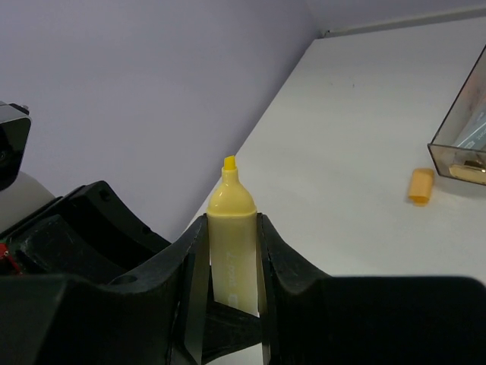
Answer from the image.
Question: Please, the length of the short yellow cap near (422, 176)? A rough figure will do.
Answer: 46 millimetres

